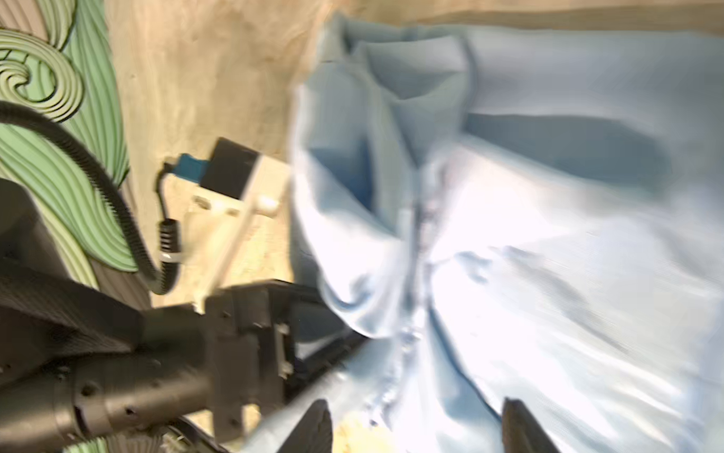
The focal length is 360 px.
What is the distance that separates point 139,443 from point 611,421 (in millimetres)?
761

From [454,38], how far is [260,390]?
0.663 ft

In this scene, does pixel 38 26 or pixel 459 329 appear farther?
pixel 38 26

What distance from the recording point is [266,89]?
329 millimetres

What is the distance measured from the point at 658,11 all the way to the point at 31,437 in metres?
0.32

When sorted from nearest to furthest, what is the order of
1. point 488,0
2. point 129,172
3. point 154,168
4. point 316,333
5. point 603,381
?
point 603,381 < point 488,0 < point 316,333 < point 154,168 < point 129,172

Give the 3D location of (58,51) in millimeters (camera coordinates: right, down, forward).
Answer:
(-435, -242, 589)

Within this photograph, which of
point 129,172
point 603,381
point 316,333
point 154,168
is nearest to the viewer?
point 603,381

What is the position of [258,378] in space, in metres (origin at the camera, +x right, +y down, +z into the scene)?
(-0.051, 0.073, 0.195)

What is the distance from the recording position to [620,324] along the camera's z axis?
0.14 metres

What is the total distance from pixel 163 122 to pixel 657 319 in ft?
1.77

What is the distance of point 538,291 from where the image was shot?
16.3 cm

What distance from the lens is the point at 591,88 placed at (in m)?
0.15

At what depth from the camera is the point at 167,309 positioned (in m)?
0.21

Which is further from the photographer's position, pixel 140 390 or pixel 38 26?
pixel 38 26

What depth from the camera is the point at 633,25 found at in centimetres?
13.7

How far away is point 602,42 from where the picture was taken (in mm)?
145

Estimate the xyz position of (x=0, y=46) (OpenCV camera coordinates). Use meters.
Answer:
(-0.475, -0.227, 0.551)

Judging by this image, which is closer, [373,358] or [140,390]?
[140,390]

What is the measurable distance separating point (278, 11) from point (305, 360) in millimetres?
256

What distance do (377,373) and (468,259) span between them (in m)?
0.10

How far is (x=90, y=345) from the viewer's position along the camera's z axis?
0.19 meters

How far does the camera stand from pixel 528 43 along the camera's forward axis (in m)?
0.17
